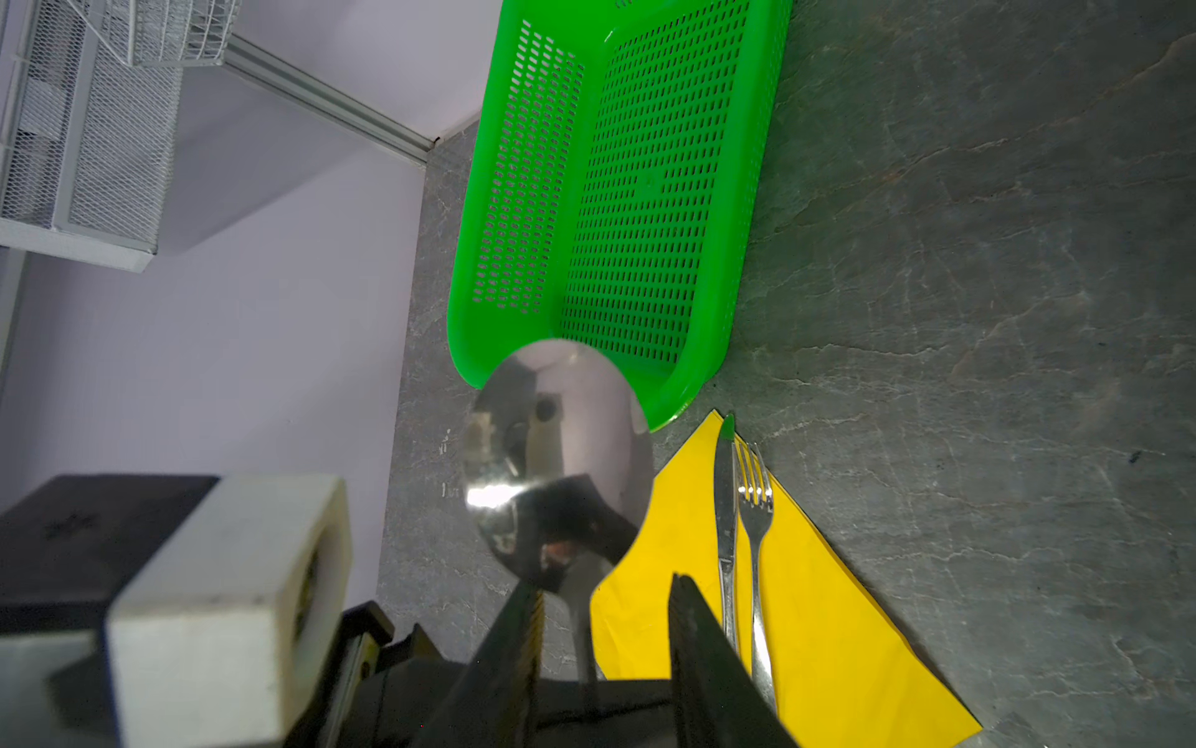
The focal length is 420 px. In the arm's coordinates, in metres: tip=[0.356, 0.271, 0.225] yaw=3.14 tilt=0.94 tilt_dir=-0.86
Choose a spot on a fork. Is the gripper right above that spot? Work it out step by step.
Fork: pixel (754, 481)
Going straight down, the gripper lands at: (838, 502)
Error right in the image ~ -0.049 m
Error up in the image ~ 0.010 m
Image right, in the arm's axes = (cos(yaw), sin(yaw)) = (cos(3.14), sin(3.14)) = (-1.000, 0.002)
Image up, in the arm's axes = (-sin(yaw), cos(yaw)) = (-0.002, -1.000)
Move = error right * image right + error up * image up = -0.049 * (-1.000, 0.002) + 0.010 * (-0.002, -1.000) = (0.049, -0.010) m
Target = tip + move = (0.356, 0.271) + (0.049, -0.010) = (0.405, 0.261) m
Distance to move = sqrt(0.049**2 + (-0.010)**2) = 0.050 m
Lined up (within 0.02 m)? 0.050 >= 0.02, so no
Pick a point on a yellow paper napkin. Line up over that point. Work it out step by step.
Yellow paper napkin: pixel (857, 692)
Going straight down, the gripper lands at: (838, 502)
Error right in the image ~ 0.001 m
Error up in the image ~ -0.093 m
Image right, in the arm's axes = (cos(yaw), sin(yaw)) = (cos(3.14), sin(3.14)) = (-1.000, 0.002)
Image up, in the arm's axes = (-sin(yaw), cos(yaw)) = (-0.002, -1.000)
Move = error right * image right + error up * image up = 0.001 * (-1.000, 0.002) + (-0.093) * (-0.002, -1.000) = (-0.001, 0.093) m
Target = tip + move = (0.356, 0.271) + (-0.001, 0.093) = (0.355, 0.364) m
Distance to move = sqrt((-0.001)**2 + 0.093**2) = 0.093 m
Lined up before the move (within 0.02 m)? 0.093 >= 0.02, so no
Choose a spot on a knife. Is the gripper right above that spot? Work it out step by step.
Knife: pixel (724, 458)
Going straight down, the gripper lands at: (838, 502)
Error right in the image ~ -0.068 m
Error up in the image ~ 0.024 m
Image right, in the arm's axes = (cos(yaw), sin(yaw)) = (cos(3.14), sin(3.14)) = (-1.000, 0.002)
Image up, in the arm's axes = (-sin(yaw), cos(yaw)) = (-0.002, -1.000)
Move = error right * image right + error up * image up = -0.068 * (-1.000, 0.002) + 0.024 * (-0.002, -1.000) = (0.068, -0.024) m
Target = tip + move = (0.356, 0.271) + (0.068, -0.024) = (0.424, 0.247) m
Distance to move = sqrt(0.068**2 + (-0.024)**2) = 0.072 m
Lined up (within 0.02 m)? 0.072 >= 0.02, so no
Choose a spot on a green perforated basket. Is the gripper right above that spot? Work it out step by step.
Green perforated basket: pixel (628, 89)
Going straight down, the gripper lands at: (838, 502)
Error right in the image ~ -0.140 m
Error up in the image ~ 0.339 m
Image right, in the arm's axes = (cos(yaw), sin(yaw)) = (cos(3.14), sin(3.14)) = (-1.000, 0.002)
Image up, in the arm's axes = (-sin(yaw), cos(yaw)) = (-0.002, -1.000)
Move = error right * image right + error up * image up = -0.140 * (-1.000, 0.002) + 0.339 * (-0.002, -1.000) = (0.139, -0.339) m
Target = tip + move = (0.356, 0.271) + (0.139, -0.339) = (0.495, -0.068) m
Distance to move = sqrt(0.139**2 + (-0.339)**2) = 0.366 m
Lined up (within 0.02 m)? 0.366 >= 0.02, so no
